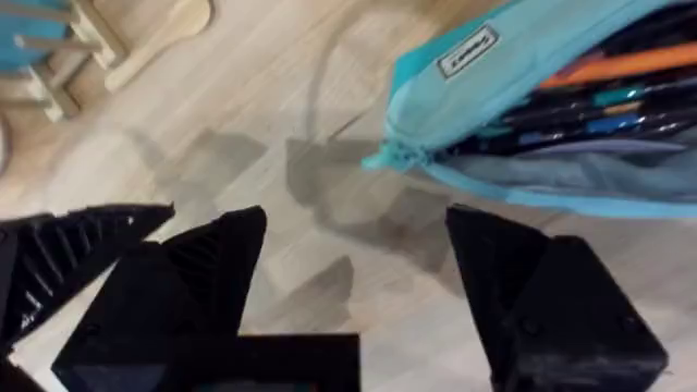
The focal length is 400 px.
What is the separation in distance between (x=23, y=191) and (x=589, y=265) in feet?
1.47

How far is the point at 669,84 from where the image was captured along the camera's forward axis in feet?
0.65

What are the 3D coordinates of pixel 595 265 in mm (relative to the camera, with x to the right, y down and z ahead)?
(78, 24, 128)

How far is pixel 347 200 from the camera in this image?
294mm

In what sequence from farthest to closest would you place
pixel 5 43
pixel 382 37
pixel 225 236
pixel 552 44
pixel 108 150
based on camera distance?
pixel 108 150 → pixel 5 43 → pixel 382 37 → pixel 552 44 → pixel 225 236

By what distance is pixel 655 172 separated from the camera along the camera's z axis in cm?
19.4

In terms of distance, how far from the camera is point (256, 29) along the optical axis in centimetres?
27.7

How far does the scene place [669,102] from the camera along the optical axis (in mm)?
202

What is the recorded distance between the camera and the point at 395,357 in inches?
12.46

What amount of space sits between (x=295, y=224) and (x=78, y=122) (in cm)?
20.4

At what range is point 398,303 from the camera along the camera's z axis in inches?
11.99

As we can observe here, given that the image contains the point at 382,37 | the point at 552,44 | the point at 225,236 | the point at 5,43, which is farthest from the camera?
the point at 5,43

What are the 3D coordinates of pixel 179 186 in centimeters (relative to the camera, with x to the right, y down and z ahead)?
(-14.2, -0.3, 32.4)

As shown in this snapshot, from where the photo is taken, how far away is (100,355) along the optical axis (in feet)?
0.33

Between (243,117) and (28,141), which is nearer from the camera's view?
(243,117)

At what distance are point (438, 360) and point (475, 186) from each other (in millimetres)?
167

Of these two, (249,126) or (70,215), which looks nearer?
(70,215)

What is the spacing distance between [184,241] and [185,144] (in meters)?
0.18

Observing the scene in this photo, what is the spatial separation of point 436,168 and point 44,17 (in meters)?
0.28

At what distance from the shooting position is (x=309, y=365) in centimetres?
9.3

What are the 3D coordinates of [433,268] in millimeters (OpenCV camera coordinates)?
(59, 57, 291)

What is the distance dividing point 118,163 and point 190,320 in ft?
0.90

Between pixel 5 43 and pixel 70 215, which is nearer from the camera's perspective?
pixel 70 215
